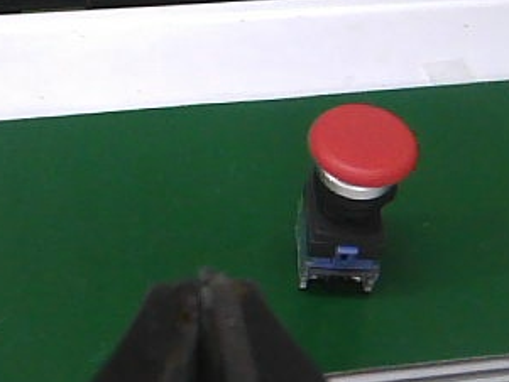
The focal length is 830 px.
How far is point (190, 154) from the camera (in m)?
0.38
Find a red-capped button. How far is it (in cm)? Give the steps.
Position in the image: (364, 146)
Opposite edges: (310, 145), (416, 145)
Size in the image = 416 - 310 = 106 px
Physical size ~ 3.7 cm
Distance from the camera = focal length * physical size / size in the image = 830 * 3.7 / 106 = 29.0 cm
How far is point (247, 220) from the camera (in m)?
0.36
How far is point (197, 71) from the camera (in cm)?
52.0
